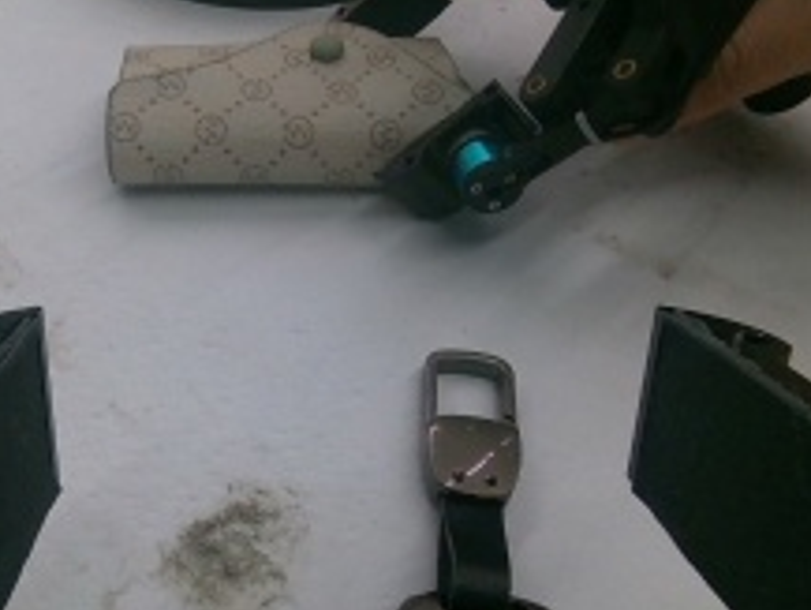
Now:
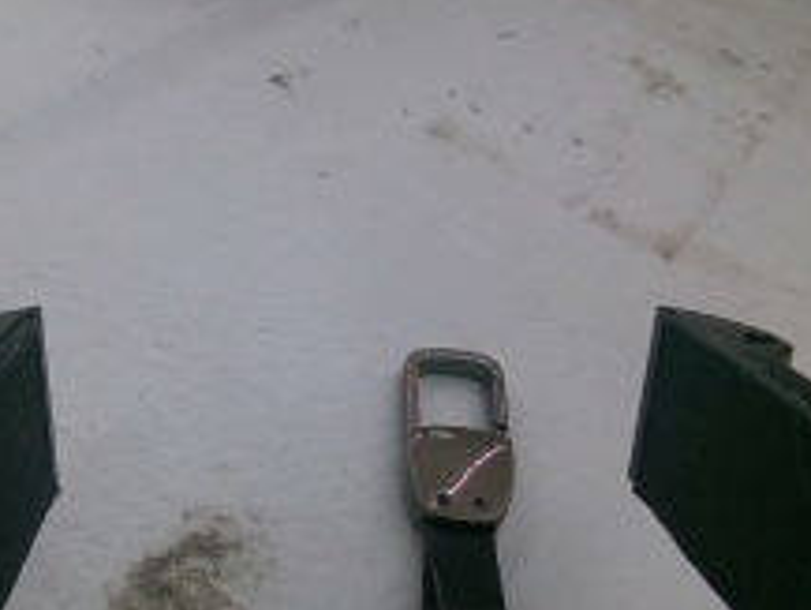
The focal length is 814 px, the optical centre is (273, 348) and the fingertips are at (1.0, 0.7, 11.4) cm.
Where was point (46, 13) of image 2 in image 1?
[104, 52]
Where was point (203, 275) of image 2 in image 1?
[246, 283]
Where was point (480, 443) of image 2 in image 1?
[491, 431]
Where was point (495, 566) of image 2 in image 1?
[502, 535]
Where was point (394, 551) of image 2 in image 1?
[413, 522]
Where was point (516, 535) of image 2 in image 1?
[522, 511]
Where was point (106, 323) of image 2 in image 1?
[161, 324]
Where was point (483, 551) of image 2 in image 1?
[492, 521]
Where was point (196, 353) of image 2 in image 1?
[239, 350]
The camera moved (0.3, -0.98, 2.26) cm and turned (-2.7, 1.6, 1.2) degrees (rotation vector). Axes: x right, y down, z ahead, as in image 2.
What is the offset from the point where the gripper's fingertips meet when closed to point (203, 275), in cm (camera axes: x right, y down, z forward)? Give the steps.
Match in image 1: (246, 283)
Lens distortion: small
Corrected for the turn = (246, 283) rotated by (2.7, -1.6, -1.2) degrees = (221, 245)
Parallax in y = 245 - 275 = -30 px
Pixels from centre = 245 - 348 = -103 px
Depth = (focal length * move down - pixels from centre * move ahead) / parallax = (814 * (-0.98) - (-103) * 2.26) / (-30) = (-797.72 - (-232.78)) / (-30) = -564.94 / (-30) = 18.8 cm
Right of the camera = (x - centre x) * depth / focal length = (203 - 273) * 18.8 / 814 = -1.6 cm
Down from the camera = (y - centre y) * depth / focal length = (275 - 348) * 18.8 / 814 = -1.7 cm
From the fingertips = (right, down, depth) - fingertips = (-1.6, -1.7, 18.8) - (1.0, 0.7, 11.4) = (-2.6, -2.4, 7.4) cm
Between the fingers? no
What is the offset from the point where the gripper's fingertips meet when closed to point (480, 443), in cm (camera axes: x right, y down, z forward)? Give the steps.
Match in image 1: (491, 431)
Lens distortion: small
Corrected for the turn = (491, 431) rotated by (2.7, -1.6, -1.2) degrees = (467, 388)
Parallax in y = 388 - 443 = -55 px
Pixels from centre = 388 - 348 = 40 px
Depth = (focal length * move down - pixels from centre * move ahead) / parallax = (814 * (-0.98) - 40 * 2.26) / (-55) = (-797.72 - 90.4) / (-55) = -888.12 / (-55) = 16.1 cm
Right of the camera = (x - centre x) * depth / focal length = (480 - 273) * 16.1 / 814 = 4.1 cm
Down from the camera = (y - centre y) * depth / focal length = (443 - 348) * 16.1 / 814 = 1.9 cm
From the fingertips = (right, down, depth) - fingertips = (4.1, 1.9, 16.1) - (1.0, 0.7, 11.4) = (3.1, 1.2, 4.7) cm
Between the fingers? no
